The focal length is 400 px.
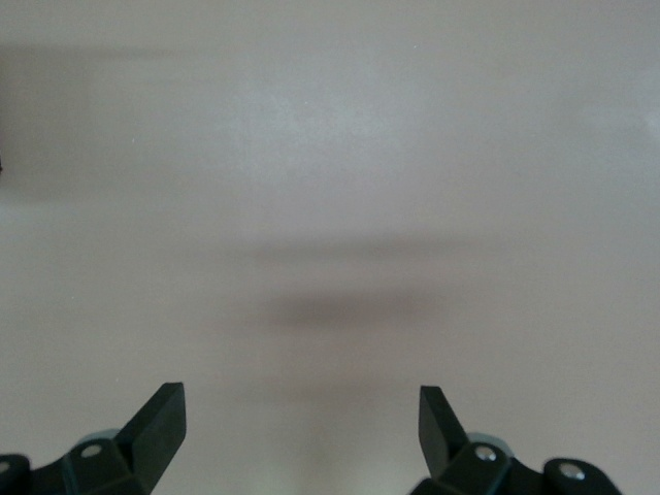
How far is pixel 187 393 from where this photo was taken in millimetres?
603

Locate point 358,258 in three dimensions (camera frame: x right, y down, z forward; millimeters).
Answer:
(37, 13, 570)

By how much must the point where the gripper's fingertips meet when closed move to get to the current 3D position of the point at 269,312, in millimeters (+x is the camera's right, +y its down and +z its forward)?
(-81, 33, 418)

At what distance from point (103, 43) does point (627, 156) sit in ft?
2.375

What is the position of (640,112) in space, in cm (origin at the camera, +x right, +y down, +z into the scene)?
(42.0, -18.6, 53.9)

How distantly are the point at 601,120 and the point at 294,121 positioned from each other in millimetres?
419

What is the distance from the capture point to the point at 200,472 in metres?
0.626

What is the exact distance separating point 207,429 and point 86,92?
515 mm

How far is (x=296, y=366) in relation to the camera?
59.7 cm

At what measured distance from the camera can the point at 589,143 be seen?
545 millimetres

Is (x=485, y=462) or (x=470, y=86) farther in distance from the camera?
(x=470, y=86)

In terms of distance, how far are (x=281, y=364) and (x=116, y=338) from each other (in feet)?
0.811

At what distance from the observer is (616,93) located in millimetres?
534

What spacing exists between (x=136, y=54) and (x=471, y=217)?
50.3 centimetres

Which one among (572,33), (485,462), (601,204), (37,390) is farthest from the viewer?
(37,390)

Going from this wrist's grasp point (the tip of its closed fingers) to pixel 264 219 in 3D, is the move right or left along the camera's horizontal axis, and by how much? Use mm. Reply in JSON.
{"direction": "left", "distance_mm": 84}

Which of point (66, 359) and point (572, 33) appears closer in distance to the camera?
point (572, 33)

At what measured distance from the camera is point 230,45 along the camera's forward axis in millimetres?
520

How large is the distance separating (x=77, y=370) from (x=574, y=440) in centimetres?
77.5

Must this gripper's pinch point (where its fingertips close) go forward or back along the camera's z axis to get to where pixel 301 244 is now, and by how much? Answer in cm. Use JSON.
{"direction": "forward", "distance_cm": 40.2}

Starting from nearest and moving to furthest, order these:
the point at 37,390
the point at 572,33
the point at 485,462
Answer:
the point at 485,462
the point at 572,33
the point at 37,390

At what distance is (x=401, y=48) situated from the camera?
52.3cm

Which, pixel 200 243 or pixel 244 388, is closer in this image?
pixel 200 243

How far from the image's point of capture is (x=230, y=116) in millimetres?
535

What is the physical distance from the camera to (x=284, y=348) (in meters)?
0.591

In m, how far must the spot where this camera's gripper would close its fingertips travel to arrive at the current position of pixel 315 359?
0.444

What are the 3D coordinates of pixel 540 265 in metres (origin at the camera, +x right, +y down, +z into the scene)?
(0.301, 0.024, 0.574)
